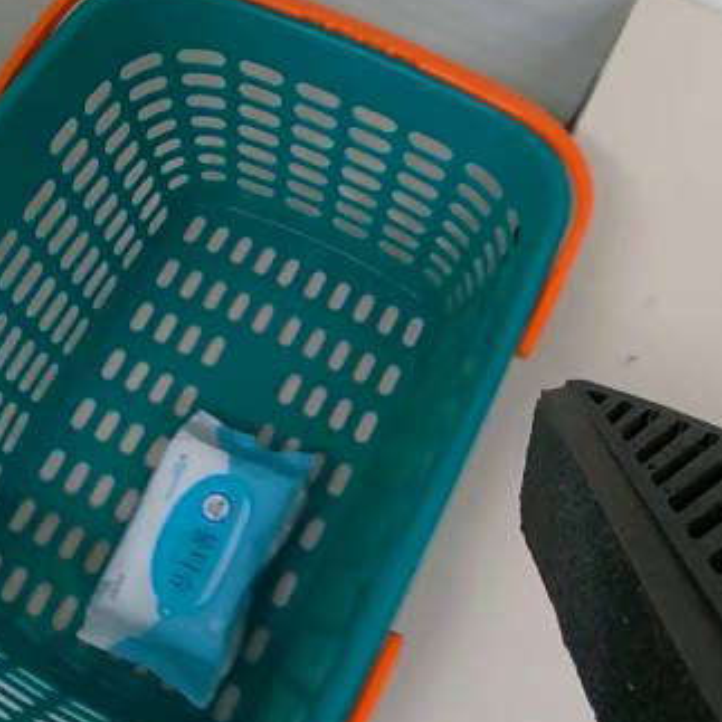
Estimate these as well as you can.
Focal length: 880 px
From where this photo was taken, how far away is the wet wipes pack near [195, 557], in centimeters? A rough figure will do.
48 cm

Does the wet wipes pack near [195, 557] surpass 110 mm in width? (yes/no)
No

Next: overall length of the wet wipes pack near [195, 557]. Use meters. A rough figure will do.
0.14 m

